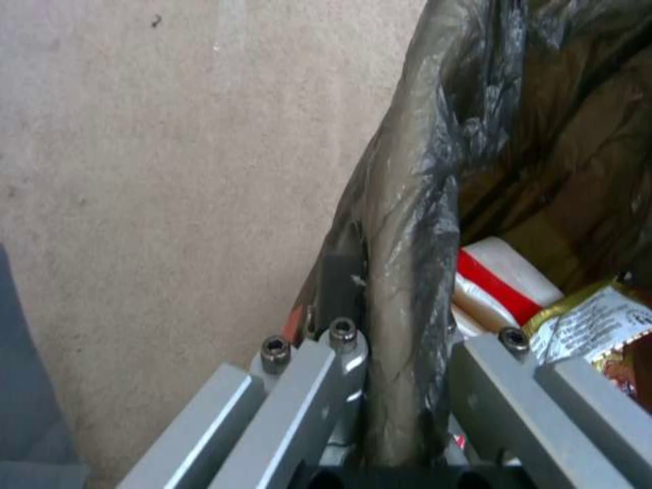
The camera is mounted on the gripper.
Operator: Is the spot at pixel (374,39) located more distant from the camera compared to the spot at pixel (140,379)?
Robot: yes
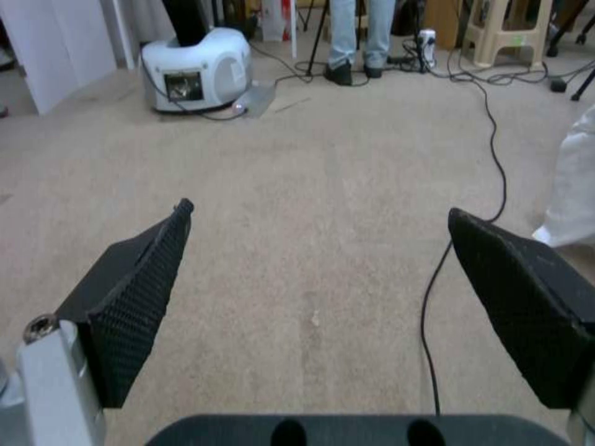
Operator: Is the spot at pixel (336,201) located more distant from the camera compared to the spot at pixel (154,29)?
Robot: no
